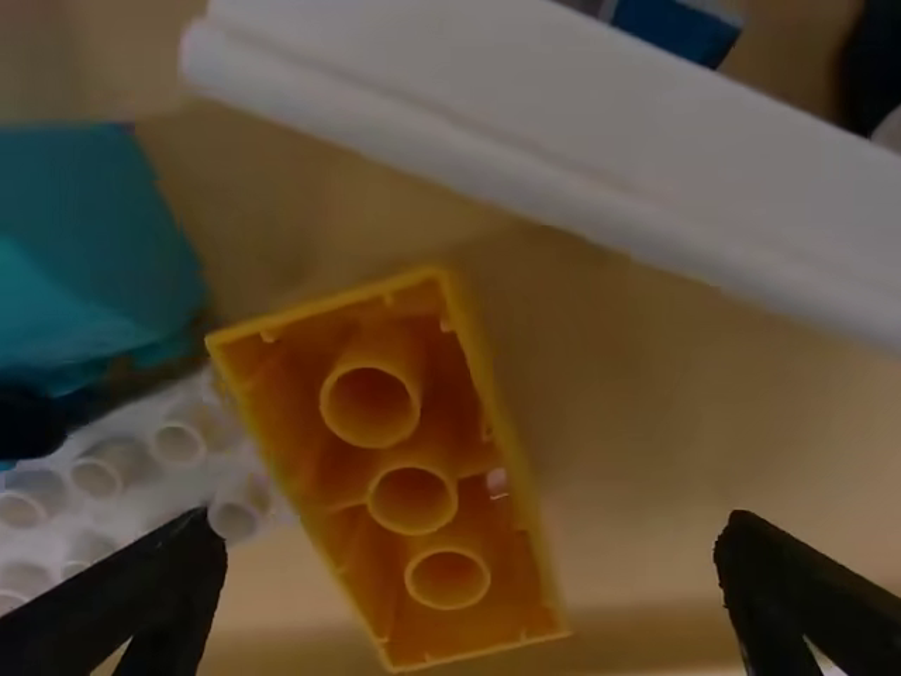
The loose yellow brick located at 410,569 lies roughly 12mm from the fingertips.
